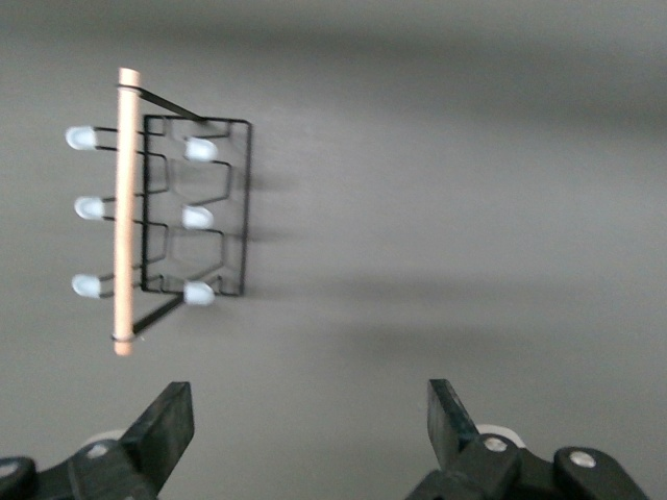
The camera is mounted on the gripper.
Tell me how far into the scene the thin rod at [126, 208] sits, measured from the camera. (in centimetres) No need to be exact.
It's roughly 35 cm from the lens.
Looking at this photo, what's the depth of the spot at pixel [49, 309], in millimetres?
Estimated at 545 mm.
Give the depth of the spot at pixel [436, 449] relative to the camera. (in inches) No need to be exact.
Somewhere near 5 in.
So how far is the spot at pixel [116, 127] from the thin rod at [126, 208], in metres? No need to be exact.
I'd say 0.22 m.
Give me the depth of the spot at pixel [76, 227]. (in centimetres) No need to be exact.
53 cm or so.
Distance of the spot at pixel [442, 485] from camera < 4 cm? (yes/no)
No
